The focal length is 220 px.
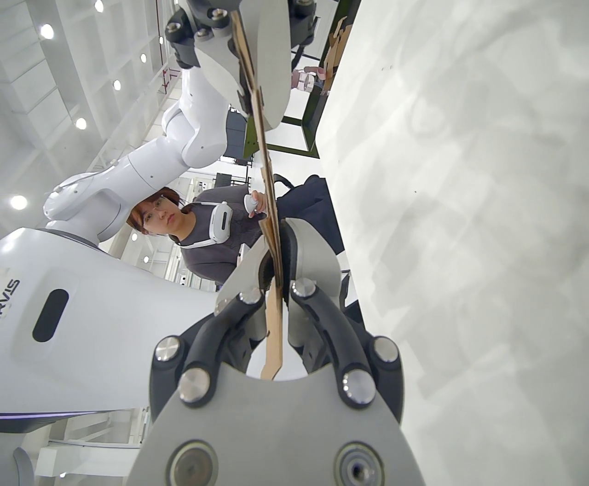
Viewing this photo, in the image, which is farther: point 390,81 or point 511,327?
point 390,81

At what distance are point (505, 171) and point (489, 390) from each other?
17.8 centimetres

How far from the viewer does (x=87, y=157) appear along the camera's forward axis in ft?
13.974

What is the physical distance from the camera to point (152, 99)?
18.447 feet

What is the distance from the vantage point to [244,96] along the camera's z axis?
9.8 cm

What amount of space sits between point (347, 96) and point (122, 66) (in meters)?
6.485

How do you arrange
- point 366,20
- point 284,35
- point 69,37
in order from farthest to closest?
1. point 69,37
2. point 366,20
3. point 284,35

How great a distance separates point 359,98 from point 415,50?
13.5 cm

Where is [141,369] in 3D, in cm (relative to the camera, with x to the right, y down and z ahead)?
(-23.0, 21.4, 32.1)

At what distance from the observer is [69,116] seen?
3696 millimetres

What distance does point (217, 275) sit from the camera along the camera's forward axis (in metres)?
0.907

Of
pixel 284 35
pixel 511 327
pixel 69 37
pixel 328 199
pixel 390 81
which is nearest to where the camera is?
pixel 284 35

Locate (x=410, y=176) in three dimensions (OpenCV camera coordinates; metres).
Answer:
(0.150, -0.068, 0.269)

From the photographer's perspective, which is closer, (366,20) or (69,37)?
(366,20)

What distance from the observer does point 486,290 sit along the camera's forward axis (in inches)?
6.82

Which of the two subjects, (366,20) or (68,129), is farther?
(68,129)

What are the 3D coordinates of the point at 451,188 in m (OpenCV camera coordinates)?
(0.162, -0.042, 0.213)

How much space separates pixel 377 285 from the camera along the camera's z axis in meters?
0.323

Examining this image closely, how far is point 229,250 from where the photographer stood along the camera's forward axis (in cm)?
90.5

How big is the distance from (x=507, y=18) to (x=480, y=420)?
0.339 meters

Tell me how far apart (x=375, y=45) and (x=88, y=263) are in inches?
23.13

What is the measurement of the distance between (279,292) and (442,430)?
0.243 metres

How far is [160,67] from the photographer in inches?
222.63
